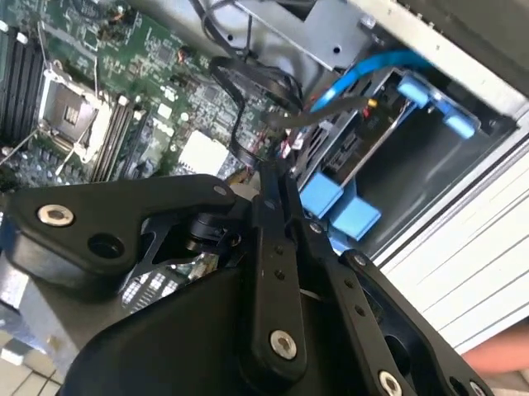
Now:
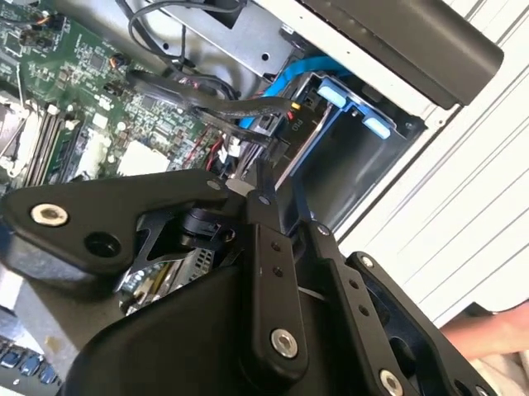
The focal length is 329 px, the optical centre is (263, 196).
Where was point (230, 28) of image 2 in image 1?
[303, 20]
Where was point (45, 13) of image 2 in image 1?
[120, 9]
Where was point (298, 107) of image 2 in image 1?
[375, 104]
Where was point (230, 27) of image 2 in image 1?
[303, 20]
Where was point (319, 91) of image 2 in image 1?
[399, 88]
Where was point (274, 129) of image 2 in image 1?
[346, 125]
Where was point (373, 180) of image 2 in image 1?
[448, 180]
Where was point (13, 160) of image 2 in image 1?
[86, 147]
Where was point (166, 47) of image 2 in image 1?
[230, 38]
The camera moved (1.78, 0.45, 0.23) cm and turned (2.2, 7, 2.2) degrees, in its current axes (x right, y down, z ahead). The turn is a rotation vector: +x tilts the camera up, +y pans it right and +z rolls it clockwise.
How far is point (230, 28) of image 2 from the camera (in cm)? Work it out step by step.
Same point in image 1: (303, 20)
Lens distortion: small
Without the rotation = (303, 20) rotated by (-2.2, -7, -2.2) degrees = (256, 36)
Shift in x = 256 - 230 = 26 px
Pixels from centre = 256 - 263 = -7 px
Depth = (focal length × move right - pixels from centre × move ahead) / shift = (329 × 1.78 - (-7) × 0.23) / 26 = (585.62 - (-1.61)) / 26 = 587.23 / 26 = 22.6 cm
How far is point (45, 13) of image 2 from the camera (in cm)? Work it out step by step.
Same point in image 1: (120, 9)
Lens distortion: small
Without the rotation = (120, 9) rotated by (-2.2, -7, -2.2) degrees = (66, 21)
Shift in x = 66 - 45 = 21 px
Pixels from centre = 66 - 263 = -197 px
Depth = (focal length × move right - pixels from centre × move ahead) / shift = (329 × 1.78 - (-197) × 0.23) / 21 = (585.62 - (-45.31)) / 21 = 630.93 / 21 = 30.0 cm
